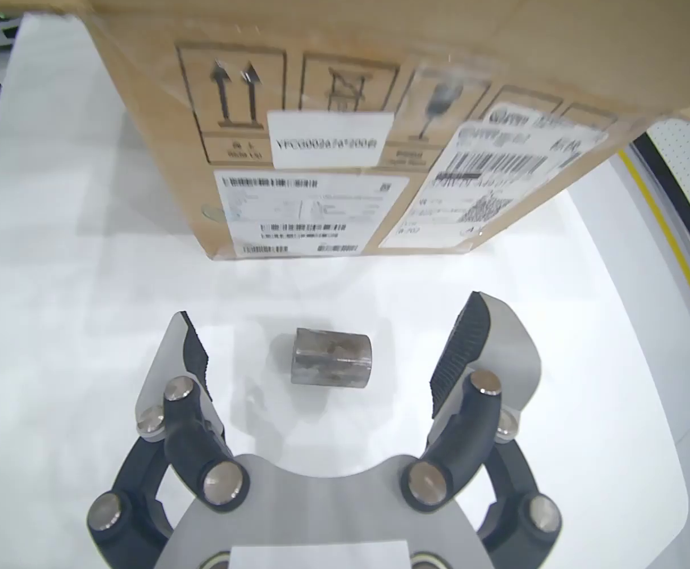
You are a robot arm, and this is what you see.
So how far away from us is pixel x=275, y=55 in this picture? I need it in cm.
8 centimetres.
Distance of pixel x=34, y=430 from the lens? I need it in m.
0.16 metres.
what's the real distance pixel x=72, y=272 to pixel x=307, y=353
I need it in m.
0.18 metres.
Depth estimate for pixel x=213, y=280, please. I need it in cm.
21 centimetres.
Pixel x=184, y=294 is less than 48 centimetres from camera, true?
Yes.
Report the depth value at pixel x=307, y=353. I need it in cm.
17 centimetres.
